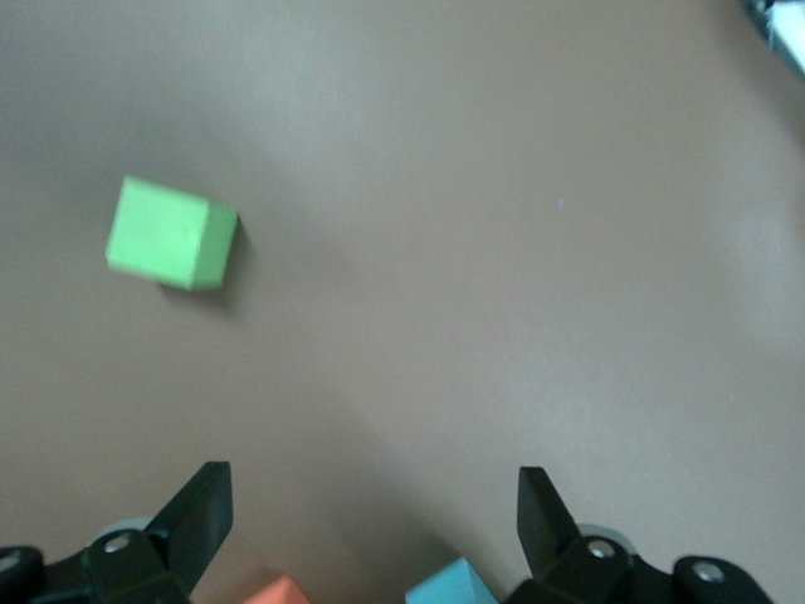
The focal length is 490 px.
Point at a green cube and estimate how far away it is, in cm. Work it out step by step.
Pixel: (171, 235)
Opposite edges: (158, 280), (184, 192)
Span in the image = sqrt((184 - 158)^2 + (280 - 192)^2) = 92 px
Real span: about 6.4 cm
Depth = focal length * real span / span in the image = 490 * 6.4 / 92 = 34.1 cm
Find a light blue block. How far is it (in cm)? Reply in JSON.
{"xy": [457, 584], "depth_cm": 38.9}
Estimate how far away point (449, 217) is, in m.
0.396
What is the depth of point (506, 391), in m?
0.405
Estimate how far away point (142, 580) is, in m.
0.089
